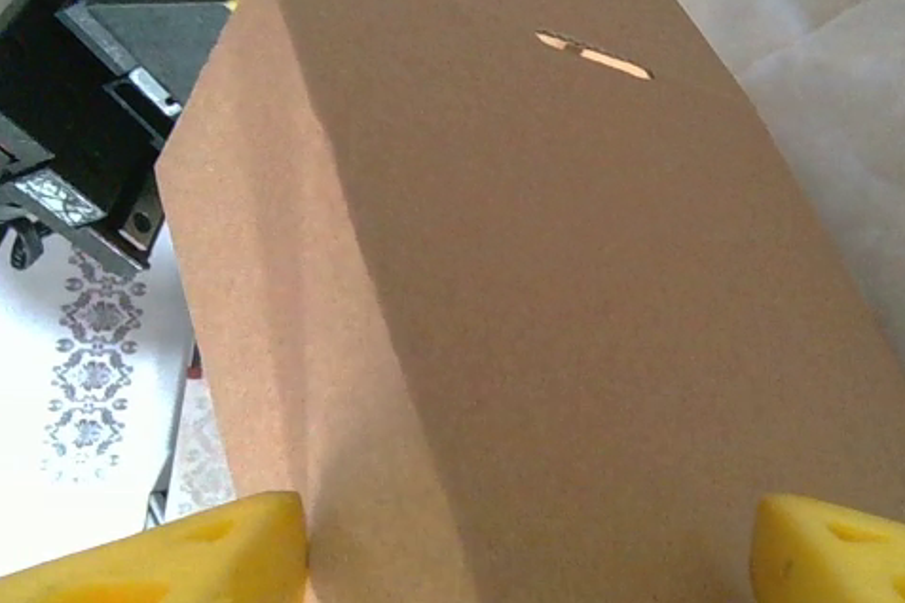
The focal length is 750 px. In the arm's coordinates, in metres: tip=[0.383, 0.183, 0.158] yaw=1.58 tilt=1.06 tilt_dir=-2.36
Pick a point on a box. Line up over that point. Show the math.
Box: pixel (530, 319)
Spot straight below the gripper: (534, 532)
Error right in the image ≈ -0.001 m
Error up in the image ≈ 0.027 m
Image right, in the arm's axes = (cos(yaw), sin(yaw)) = (cos(1.58), sin(1.58)) = (-0.009, 1.000)
Image up, in the arm's axes = (-sin(yaw), cos(yaw)) = (-1.000, -0.009)
Move = error right × image right + error up × image up = -0.001 × (-0.009, 1.000) + 0.027 × (-1.000, -0.009) = (-0.027, -0.001) m
New position = tip + move = (0.383, 0.183) + (-0.027, -0.001) = (0.356, 0.182) m
Length of the move = √((-0.027)² + (-0.001)²) = 0.027 m
Lined up already (within 0.02 m)? 0.027 ≥ 0.02, so no
